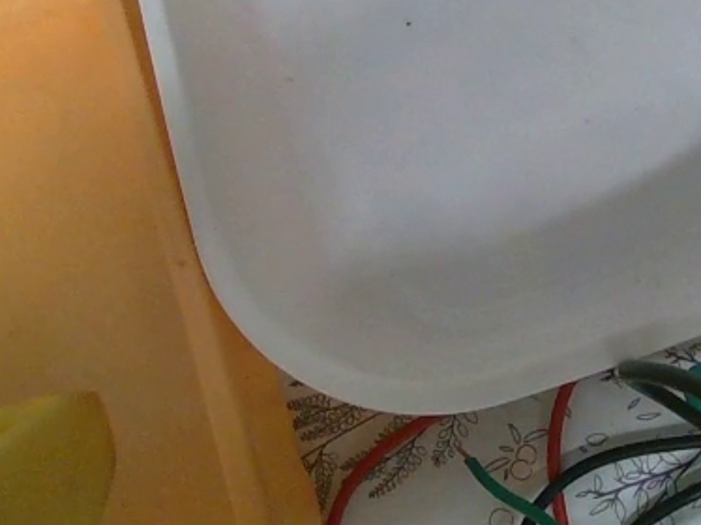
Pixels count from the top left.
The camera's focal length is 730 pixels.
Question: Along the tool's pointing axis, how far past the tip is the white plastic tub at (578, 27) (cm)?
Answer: Approximately 13.9 cm.

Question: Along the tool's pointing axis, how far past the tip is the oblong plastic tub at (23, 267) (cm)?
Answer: Approximately 10.9 cm.

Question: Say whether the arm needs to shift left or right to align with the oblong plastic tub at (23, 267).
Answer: Confirmed: left.

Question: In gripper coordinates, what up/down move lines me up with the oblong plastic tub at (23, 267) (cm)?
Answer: It's 5.2 cm down in the gripper's frame.

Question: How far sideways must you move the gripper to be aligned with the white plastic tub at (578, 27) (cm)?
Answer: From here, 3.4 cm right.

